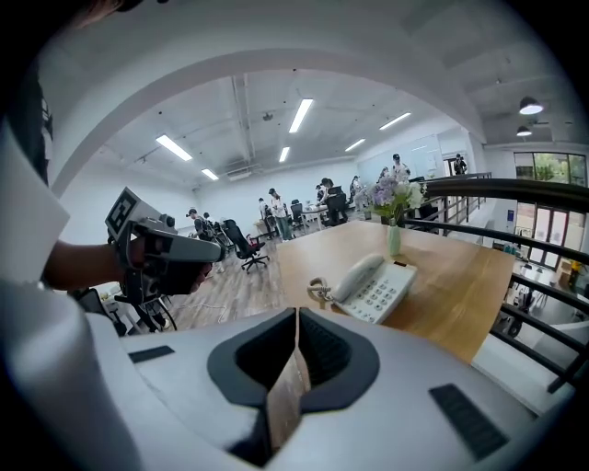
Prompt: I need to know which is nearer the camera, the surface at (386, 142) or the surface at (250, 334).
a: the surface at (386, 142)
b: the surface at (250, 334)
Response: b

Prompt: Tell me the distance between the camera and the surface at (379, 185).
a: 0.43 m
b: 0.23 m
Response: a

Prompt: Distance of the surface at (228, 282) from the lens?
a: 3.67 m
b: 2.54 m
Response: b

Prompt: I'd like the distance from the camera to the surface at (279, 300).
a: 1.07 m
b: 1.69 m
Response: b

Prompt: Give me the depth of the surface at (247, 269).
a: 0.71 m
b: 1.13 m
c: 1.81 m
d: 2.89 m
Response: d

Prompt: Find the depth of the surface at (302, 143).
a: 2.95 m
b: 4.53 m
Response: b

